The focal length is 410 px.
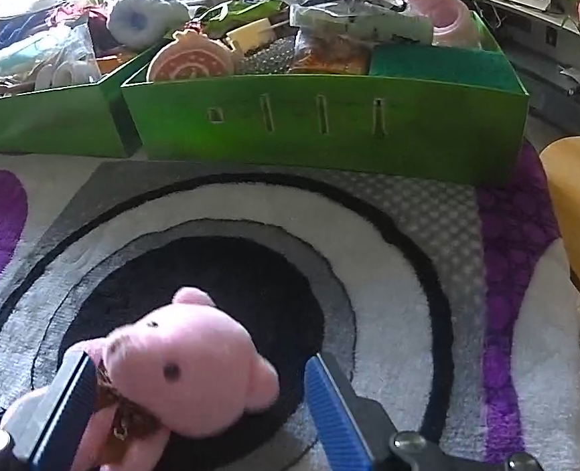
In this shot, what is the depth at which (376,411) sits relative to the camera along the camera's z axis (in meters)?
0.09

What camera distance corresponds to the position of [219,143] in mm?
285

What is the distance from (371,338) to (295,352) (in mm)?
35

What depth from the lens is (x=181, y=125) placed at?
0.28 metres

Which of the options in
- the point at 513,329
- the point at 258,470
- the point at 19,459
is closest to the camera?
the point at 19,459

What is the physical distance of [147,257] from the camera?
231 mm

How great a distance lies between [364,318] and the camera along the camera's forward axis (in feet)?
0.62

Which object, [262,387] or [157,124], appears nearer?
[262,387]

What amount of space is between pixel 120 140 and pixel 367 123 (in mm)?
193

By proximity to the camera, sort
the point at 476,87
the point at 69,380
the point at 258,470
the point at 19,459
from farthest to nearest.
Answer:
the point at 476,87
the point at 258,470
the point at 69,380
the point at 19,459

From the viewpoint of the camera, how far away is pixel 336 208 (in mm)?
245

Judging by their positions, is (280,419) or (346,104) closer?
(280,419)

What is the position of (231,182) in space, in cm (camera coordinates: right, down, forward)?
(-3.9, -3.6, 27.4)

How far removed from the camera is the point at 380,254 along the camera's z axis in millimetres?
215

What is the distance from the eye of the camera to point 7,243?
25.7cm

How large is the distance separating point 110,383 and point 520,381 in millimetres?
170

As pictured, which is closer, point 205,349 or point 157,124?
point 205,349

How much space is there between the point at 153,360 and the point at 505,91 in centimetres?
22.5

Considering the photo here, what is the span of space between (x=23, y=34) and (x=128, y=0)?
1.49 meters

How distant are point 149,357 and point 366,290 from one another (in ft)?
0.36

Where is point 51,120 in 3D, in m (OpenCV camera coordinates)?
(-0.207, -0.107, 0.312)

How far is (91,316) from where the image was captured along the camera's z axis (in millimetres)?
202

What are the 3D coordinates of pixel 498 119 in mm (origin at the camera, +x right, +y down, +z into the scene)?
(126, -68, 215)
